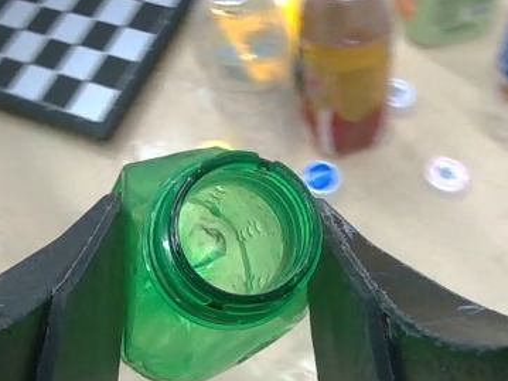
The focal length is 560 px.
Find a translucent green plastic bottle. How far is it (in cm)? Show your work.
Pixel: (221, 225)
Opposite edges: (216, 148), (225, 368)
Span in pixels = √((225 - 216)² + (368 - 148)²) = 220 px
True span ≈ 5.8 cm
Depth = focal length · true span / span in pixels = 560 · 5.8 / 220 = 14.8 cm
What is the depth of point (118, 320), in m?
0.121
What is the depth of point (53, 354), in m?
0.076
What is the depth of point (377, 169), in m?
0.454
